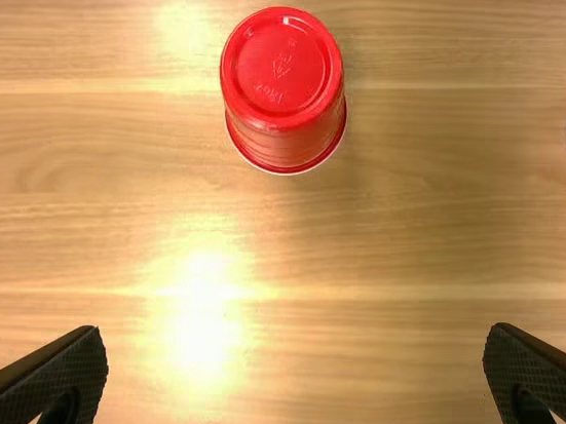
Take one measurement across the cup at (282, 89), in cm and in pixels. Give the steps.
Physical span ≈ 6.0 cm
Opposite edges: (223, 95), (342, 85)
Span in pixels = √((342 − 223)² + (95 − 85)²) = 119 px
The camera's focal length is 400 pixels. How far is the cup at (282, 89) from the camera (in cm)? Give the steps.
Depth = focal length × physical span / span in pixels = 400 × 6.0 / 119 = 20.2 cm
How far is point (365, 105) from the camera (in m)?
0.313
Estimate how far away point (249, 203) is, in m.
0.317
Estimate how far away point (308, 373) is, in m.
0.324
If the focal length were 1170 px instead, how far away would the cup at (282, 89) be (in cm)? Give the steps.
Depth = focal length × physical span / span in pixels = 1170 × 6.0 / 119 = 59.0 cm
